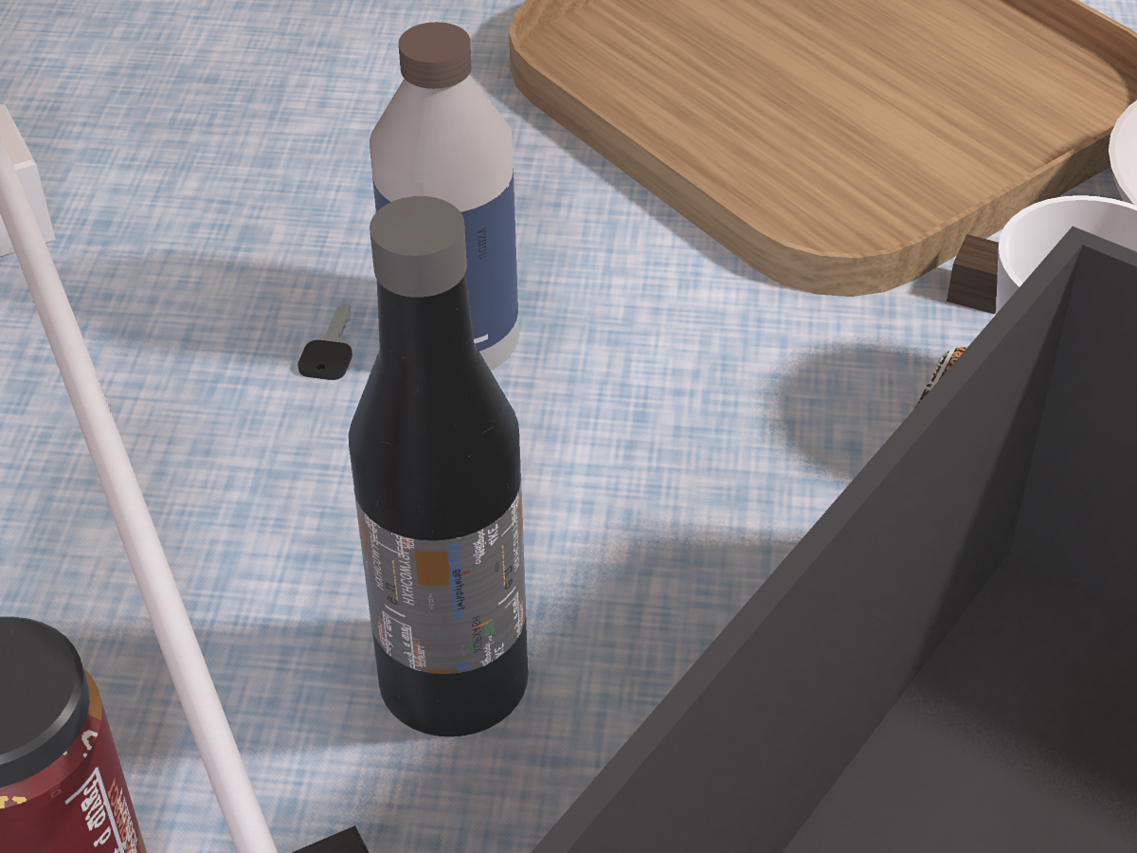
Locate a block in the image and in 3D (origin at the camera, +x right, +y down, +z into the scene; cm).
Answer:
(975, 275), at (19.4, -7.2, 90.7)

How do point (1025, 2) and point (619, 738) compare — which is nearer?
point (619, 738)

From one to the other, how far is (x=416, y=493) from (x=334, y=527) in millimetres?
184

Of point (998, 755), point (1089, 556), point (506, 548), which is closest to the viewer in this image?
point (506, 548)

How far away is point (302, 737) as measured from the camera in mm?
744

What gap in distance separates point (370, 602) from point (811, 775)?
17.5 centimetres

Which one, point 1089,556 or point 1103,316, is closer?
point 1103,316

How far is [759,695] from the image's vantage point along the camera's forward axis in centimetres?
59.4

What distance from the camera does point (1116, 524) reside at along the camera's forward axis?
75.8 cm

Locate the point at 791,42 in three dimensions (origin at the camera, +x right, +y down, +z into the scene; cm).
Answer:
(12.6, -21.7, 107.8)

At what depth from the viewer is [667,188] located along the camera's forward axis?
3.190 feet

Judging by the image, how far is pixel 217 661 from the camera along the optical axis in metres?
0.77

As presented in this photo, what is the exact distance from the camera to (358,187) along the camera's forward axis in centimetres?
99.2

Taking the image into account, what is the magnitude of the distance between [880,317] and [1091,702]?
0.24 meters

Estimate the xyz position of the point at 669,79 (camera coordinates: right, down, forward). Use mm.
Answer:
(56, -192, 1053)

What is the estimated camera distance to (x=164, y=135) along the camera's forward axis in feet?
3.36

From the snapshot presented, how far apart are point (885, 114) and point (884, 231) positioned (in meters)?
0.10

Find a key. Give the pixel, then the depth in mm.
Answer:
(328, 351), 898 mm

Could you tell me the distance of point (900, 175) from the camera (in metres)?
0.99
